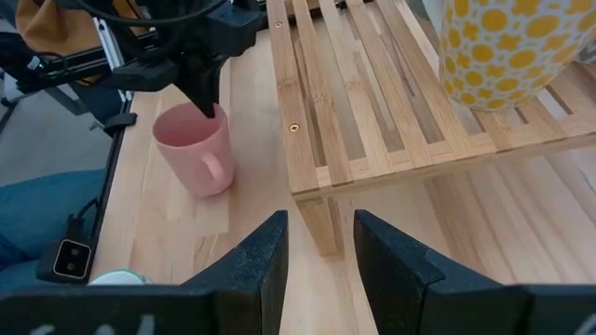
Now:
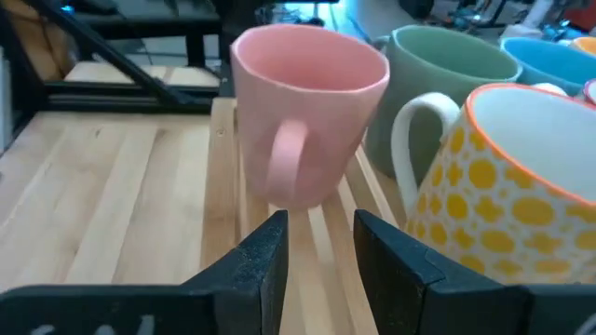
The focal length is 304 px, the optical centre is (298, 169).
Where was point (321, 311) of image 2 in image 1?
[373, 127]
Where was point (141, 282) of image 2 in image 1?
[248, 168]
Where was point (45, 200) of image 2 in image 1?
hidden
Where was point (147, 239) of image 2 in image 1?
[245, 138]
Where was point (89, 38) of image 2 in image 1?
out of view
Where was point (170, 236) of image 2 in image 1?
[261, 133]
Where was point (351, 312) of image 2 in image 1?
[397, 124]
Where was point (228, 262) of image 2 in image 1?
on the gripper
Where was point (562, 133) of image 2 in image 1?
out of view
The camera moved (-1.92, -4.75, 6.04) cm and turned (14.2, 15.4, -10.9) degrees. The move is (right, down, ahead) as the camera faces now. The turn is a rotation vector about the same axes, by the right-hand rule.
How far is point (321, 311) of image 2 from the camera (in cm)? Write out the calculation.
Match in image 1: (373, 127)
Lens distortion: small
Corrected for the turn = (373, 127) rotated by (-14.2, -15.4, 10.9) degrees = (289, 210)
Parallax in y = 210 - 311 = -101 px
Pixels from centre = 210 - 169 = 41 px
Depth = (focal length * move down - pixels from centre * move ahead) / parallax = (304 * (-4.75) - 41 * 6.04) / (-101) = (-1444 - 247.64) / (-101) = -1691.64 / (-101) = 16.7 cm
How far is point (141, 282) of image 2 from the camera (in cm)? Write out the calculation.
Match in image 1: (248, 168)
Lens distortion: small
Corrected for the turn = (248, 168) rotated by (-14.2, -15.4, 10.9) degrees = (149, 229)
Parallax in y = 229 - 282 = -53 px
Pixels from centre = 229 - 169 = 60 px
Depth = (focal length * move down - pixels from centre * move ahead) / parallax = (304 * (-4.75) - 60 * 6.04) / (-53) = (-1444 - 362.4) / (-53) = -1806.4 / (-53) = 34.1 cm
